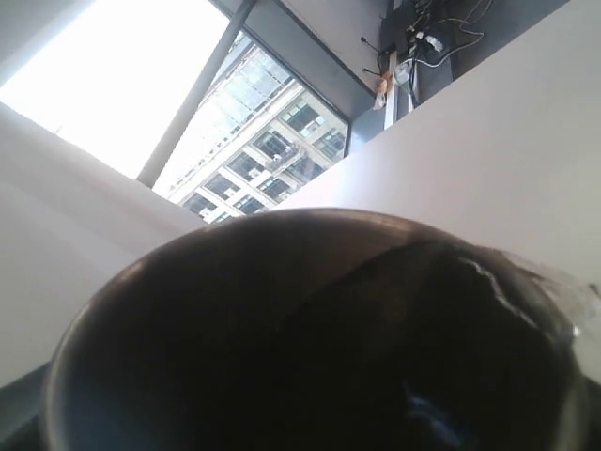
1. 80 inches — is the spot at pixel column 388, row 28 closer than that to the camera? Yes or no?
no
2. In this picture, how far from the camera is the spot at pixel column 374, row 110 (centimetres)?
Roughly 223.7 centimetres from the viewpoint.
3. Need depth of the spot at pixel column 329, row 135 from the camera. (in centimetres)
Around 240.8 centimetres.
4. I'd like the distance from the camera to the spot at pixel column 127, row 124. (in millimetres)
The depth is 1520 millimetres.
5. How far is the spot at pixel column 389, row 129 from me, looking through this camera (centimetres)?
The spot at pixel column 389, row 129 sits about 65.3 centimetres away.
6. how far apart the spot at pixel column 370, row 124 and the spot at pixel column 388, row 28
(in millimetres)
About 698 millimetres.
